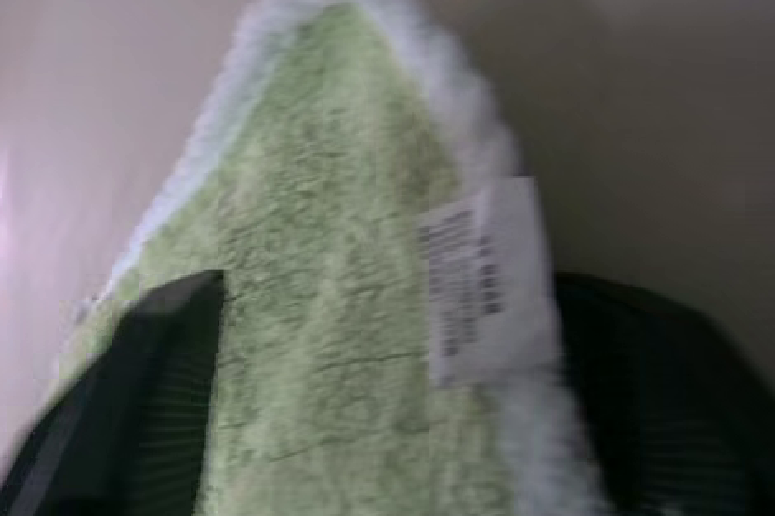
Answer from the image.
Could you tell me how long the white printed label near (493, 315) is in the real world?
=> Maybe 2.3 centimeters.
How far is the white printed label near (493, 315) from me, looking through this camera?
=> Maybe 7.6 centimeters.
